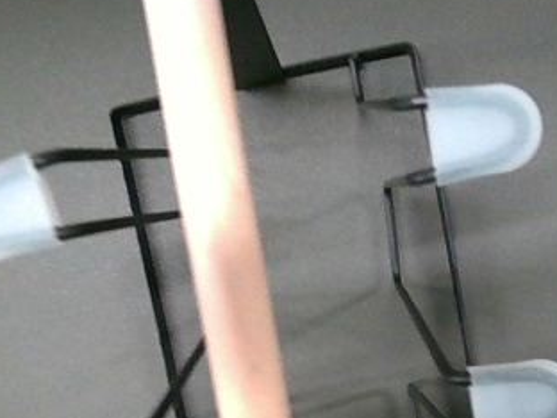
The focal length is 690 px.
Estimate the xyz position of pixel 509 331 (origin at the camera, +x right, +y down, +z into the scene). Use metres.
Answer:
(0.104, 0.054, 0.299)

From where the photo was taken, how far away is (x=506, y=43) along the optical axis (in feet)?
0.992

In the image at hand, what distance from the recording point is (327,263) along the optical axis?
0.307 meters

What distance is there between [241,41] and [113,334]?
15.5cm

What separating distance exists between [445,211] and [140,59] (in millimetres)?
149

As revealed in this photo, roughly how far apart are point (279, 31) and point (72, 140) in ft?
0.338

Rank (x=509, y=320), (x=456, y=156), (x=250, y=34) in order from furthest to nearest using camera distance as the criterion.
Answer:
1. (x=509, y=320)
2. (x=250, y=34)
3. (x=456, y=156)

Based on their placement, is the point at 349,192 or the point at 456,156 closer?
the point at 456,156

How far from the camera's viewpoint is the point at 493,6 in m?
0.303

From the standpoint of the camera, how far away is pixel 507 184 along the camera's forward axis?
30.1 cm

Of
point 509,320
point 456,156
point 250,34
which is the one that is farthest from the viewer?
point 509,320

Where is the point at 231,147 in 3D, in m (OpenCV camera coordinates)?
(-0.008, -0.011, 0.131)

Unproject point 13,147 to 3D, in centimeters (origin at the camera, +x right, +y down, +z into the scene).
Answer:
(-11.7, -2.6, 32.1)

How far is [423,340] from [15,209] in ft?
0.654

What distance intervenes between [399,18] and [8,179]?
0.203m

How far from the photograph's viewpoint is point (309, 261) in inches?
12.13

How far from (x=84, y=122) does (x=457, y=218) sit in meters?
0.170

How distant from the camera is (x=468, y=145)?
14.9cm

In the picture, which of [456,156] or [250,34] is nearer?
[456,156]

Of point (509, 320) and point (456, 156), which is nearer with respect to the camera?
point (456, 156)

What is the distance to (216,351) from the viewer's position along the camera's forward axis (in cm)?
13.0

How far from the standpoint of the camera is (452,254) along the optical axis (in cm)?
30.2

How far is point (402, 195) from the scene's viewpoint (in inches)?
12.01
